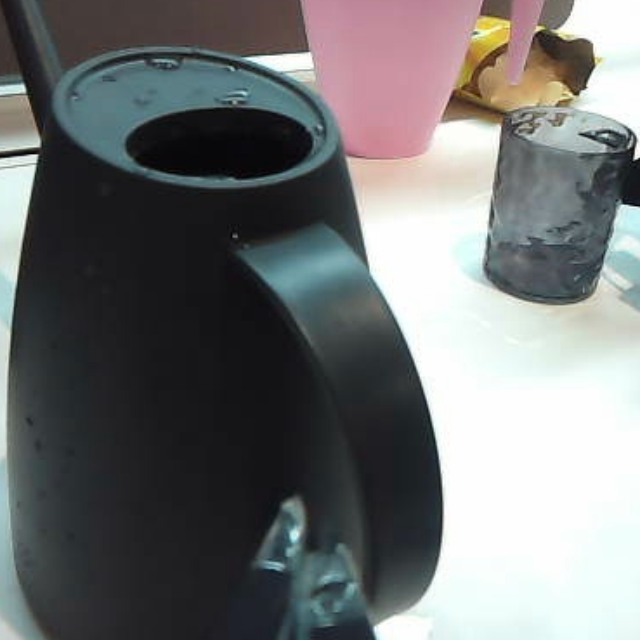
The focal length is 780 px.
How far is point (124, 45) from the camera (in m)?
0.719
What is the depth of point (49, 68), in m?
0.347
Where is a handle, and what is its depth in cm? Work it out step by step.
Pixel: (321, 288)
Endpoints: (296, 233), (429, 581)
Apparent span = √((429 − 296)² + (581 − 233)²) = 373 px
True span ≈ 9.2 cm
Depth = focal length × true span ÷ apparent span = 780 × 9.2 ÷ 373 = 19.2 cm
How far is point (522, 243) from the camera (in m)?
0.461
